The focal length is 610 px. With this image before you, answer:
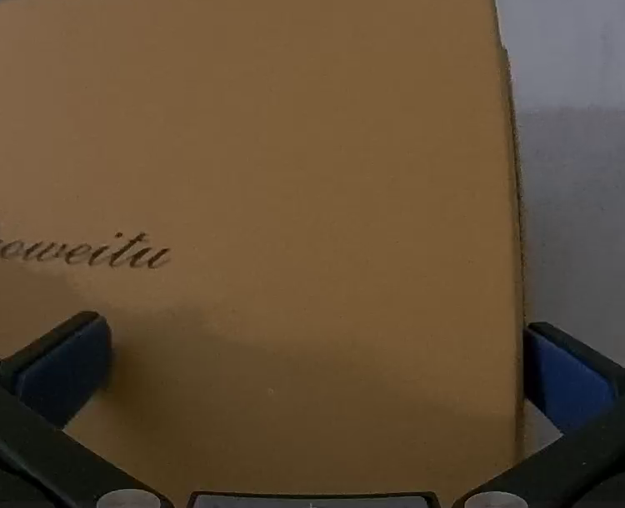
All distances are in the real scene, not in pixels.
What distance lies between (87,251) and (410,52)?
0.345 feet

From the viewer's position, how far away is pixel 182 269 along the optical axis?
0.490 ft

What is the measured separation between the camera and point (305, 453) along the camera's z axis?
0.402 ft

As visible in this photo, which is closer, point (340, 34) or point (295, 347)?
point (295, 347)

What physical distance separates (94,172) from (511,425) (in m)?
0.13

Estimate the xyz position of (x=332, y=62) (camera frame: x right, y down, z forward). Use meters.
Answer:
(0.006, -0.055, 0.175)

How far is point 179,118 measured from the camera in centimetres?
17.6

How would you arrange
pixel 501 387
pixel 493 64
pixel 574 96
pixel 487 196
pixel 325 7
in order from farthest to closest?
pixel 574 96
pixel 325 7
pixel 493 64
pixel 487 196
pixel 501 387

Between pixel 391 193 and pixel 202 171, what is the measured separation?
0.05 meters

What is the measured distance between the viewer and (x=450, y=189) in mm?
147

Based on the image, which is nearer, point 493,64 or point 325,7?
point 493,64

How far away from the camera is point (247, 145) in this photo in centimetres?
16.6

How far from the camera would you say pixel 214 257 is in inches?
5.89

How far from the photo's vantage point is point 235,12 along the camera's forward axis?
19.6cm

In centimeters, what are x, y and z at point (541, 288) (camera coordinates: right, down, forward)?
(12.1, 2.0, 31.9)

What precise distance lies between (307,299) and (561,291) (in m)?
0.22

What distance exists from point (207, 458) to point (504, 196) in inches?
3.50

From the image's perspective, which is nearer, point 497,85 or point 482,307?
point 482,307

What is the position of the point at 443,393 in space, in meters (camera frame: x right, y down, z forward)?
(0.026, 0.029, 0.123)

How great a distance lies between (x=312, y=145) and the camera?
0.16 m

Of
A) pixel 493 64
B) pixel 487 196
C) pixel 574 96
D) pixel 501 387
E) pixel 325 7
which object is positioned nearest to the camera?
pixel 501 387

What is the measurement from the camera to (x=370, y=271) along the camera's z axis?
0.459 feet
